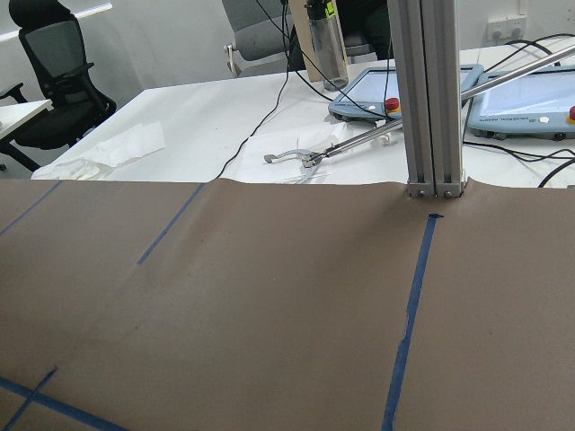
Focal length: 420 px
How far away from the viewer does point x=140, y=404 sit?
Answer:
17.1 in
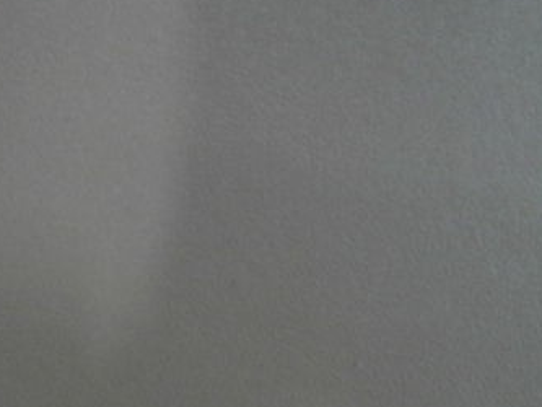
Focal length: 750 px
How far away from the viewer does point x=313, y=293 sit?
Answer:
6.3 in
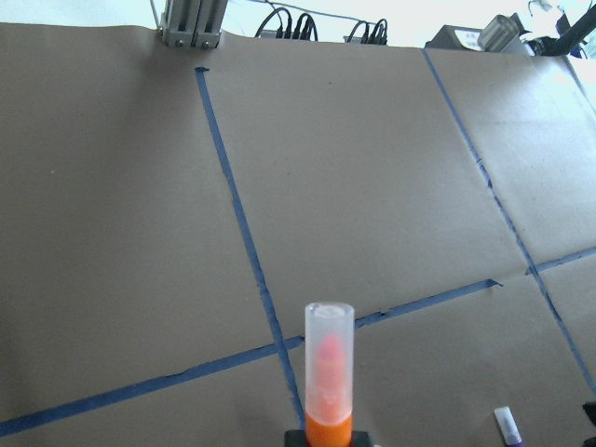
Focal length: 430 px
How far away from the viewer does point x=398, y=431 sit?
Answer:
16.8 in
